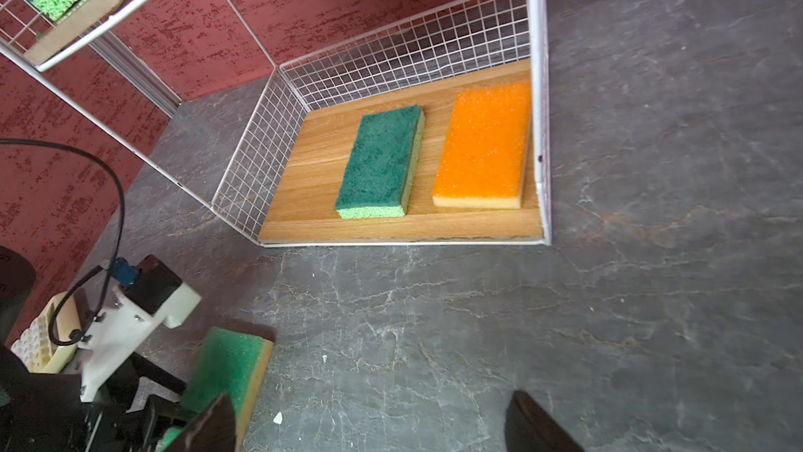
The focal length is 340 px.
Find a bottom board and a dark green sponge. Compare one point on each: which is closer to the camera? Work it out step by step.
Bottom board: pixel (304, 220), depth: about 37.4 cm
Dark green sponge: pixel (376, 190), depth: about 31.7 cm
Compare the depths: 31.7 < 37.4
Closer to the camera: dark green sponge
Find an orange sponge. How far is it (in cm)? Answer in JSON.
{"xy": [484, 156], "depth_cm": 28.4}
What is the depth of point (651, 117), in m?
0.271
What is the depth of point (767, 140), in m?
0.229
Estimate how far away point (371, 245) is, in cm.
33.5
